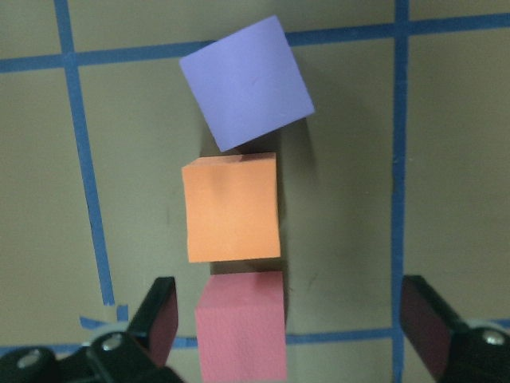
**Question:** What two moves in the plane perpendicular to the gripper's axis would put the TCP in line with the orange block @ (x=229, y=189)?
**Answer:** Move 1.3 inches left and 1.0 inches up.

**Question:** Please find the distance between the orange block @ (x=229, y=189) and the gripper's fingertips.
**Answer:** Distance is 3.3 inches.

